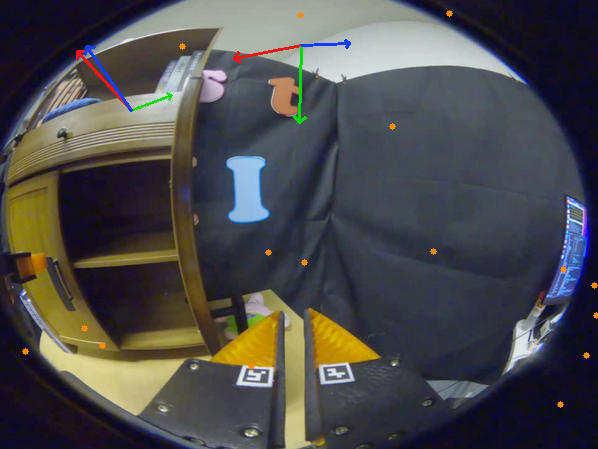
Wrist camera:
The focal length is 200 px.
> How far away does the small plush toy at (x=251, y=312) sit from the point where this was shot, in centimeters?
Around 49.1 cm
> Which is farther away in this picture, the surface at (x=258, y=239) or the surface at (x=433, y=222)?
The surface at (x=258, y=239)
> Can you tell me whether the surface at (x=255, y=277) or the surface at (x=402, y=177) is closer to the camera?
The surface at (x=402, y=177)
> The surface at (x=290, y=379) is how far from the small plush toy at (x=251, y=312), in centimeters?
Around 23.9 cm
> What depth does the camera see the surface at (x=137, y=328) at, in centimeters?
Around 33.3 cm
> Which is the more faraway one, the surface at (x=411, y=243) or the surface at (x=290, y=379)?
The surface at (x=411, y=243)
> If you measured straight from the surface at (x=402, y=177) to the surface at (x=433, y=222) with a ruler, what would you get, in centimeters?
Around 23.2 cm
